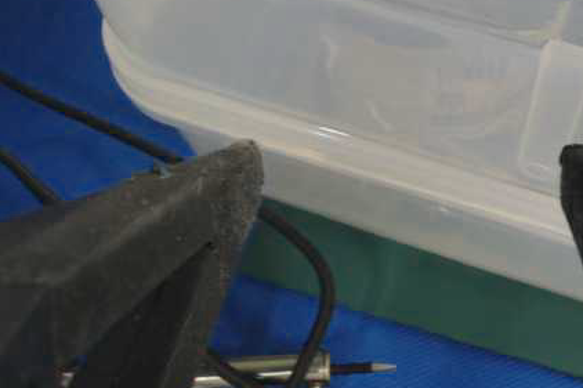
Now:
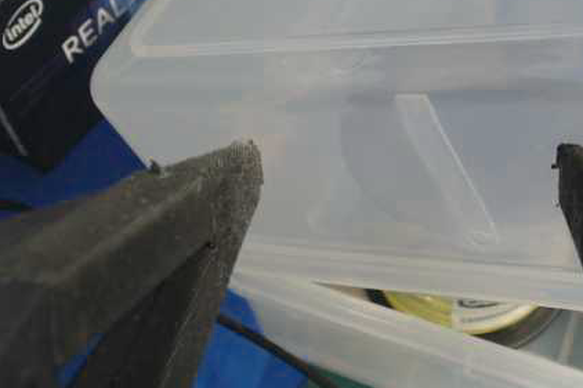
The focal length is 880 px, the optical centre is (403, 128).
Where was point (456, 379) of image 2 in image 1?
[434, 215]
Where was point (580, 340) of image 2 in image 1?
hidden
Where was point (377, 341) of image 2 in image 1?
[337, 175]
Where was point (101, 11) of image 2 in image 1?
out of view
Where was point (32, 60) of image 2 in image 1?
out of view
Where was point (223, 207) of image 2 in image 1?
on the gripper
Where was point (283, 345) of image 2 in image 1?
hidden
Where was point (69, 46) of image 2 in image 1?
out of view
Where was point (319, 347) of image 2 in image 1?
[273, 179]
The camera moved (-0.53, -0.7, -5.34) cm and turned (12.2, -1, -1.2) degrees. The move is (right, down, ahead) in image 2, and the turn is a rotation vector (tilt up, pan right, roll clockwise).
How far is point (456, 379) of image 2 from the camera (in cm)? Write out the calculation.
Same point in image 1: (434, 215)
Lens distortion: small
With the camera's turn undone = (434, 215) rotated by (-12.2, 1, 1.2) degrees = (447, 412)
Shift in y = 412 - 379 = 33 px
Pixels from centre = 412 - 128 = 284 px
Depth = (focal length * move down - pixels from centre * move ahead) / shift = (880 * (-0.7) - 284 * (-5.34)) / 33 = (-616 - (-1516.56)) / 33 = 900.56 / 33 = 27.3 cm
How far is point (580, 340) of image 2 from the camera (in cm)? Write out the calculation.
Same point in image 1: hidden, so can't triangulate
Depth by eye: about 32.1 cm
